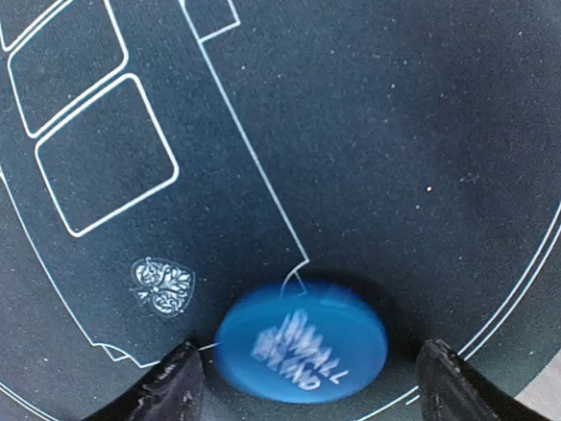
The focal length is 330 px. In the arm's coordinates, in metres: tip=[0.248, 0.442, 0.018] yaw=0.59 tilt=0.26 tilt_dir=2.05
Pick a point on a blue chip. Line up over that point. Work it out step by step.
Blue chip: pixel (310, 348)
Spot straight below the gripper: (310, 362)
Offset right in the picture ≈ 0.000 m
Offset up in the picture ≈ 0.012 m
Picture right, in the arm's axes = (cos(yaw), sin(yaw)) = (cos(0.59), sin(0.59)) = (0.831, 0.556)
Picture up, in the arm's axes = (-sin(yaw), cos(yaw)) = (-0.556, 0.831)
Move = offset right * picture right + offset up * picture up = 0.000 * (0.831, 0.556) + 0.012 * (-0.556, 0.831) = (-0.007, 0.010) m
New position = tip + move = (0.248, 0.442) + (-0.007, 0.010) = (0.241, 0.452) m
Distance to move = sqrt((-0.007)^2 + 0.010^2) = 0.012 m
Lined up to begin with (within 0.02 m)? 0.012 < 0.02, so yes
